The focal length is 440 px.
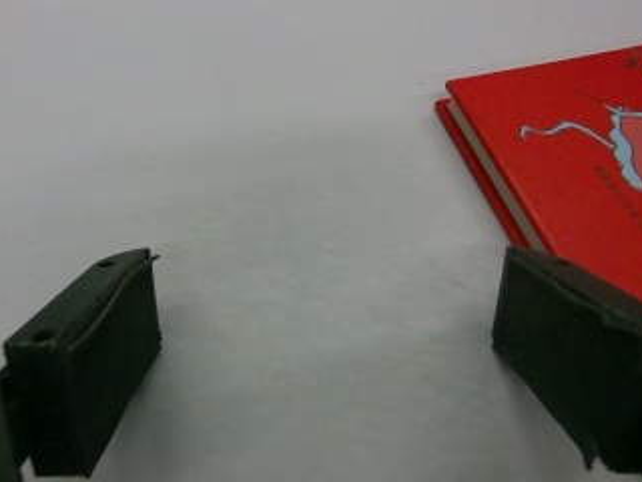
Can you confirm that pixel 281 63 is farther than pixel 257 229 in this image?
Yes

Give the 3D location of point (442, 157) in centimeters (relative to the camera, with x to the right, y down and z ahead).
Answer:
(3.5, -2.4, 13.0)

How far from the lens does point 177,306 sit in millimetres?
103

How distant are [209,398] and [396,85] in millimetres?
110

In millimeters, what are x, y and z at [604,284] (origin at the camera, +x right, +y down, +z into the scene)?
(46, 7, 74)

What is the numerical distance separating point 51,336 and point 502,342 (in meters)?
0.088

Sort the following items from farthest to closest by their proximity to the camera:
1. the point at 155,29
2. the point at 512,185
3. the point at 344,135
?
1. the point at 155,29
2. the point at 344,135
3. the point at 512,185

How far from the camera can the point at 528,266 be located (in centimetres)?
8.0

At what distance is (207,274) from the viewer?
0.108 meters

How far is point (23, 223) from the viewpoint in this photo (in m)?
0.112

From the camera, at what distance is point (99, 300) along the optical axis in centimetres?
6.7

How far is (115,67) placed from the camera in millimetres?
142

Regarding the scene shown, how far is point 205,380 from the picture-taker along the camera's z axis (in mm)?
95

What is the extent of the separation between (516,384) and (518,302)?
0.089ft

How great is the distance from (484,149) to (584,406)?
71 millimetres

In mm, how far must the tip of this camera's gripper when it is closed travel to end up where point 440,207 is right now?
35

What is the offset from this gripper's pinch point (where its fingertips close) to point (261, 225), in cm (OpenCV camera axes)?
(-1.8, -1.2, 0.2)

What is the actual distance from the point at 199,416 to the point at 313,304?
0.118ft

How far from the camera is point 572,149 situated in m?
0.118

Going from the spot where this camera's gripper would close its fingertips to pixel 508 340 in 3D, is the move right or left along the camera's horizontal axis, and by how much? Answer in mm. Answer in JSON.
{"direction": "right", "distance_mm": 36}

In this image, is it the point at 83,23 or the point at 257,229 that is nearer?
the point at 257,229

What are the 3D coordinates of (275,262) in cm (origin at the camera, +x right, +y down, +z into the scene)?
(-1.2, 0.5, 11.0)

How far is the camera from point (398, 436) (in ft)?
0.303

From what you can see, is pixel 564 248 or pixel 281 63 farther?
pixel 281 63

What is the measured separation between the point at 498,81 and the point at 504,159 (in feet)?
0.097

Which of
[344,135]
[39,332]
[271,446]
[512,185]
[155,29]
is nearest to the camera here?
[39,332]

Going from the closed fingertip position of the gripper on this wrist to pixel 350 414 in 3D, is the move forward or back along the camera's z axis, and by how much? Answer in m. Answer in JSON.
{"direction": "back", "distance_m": 0.020}
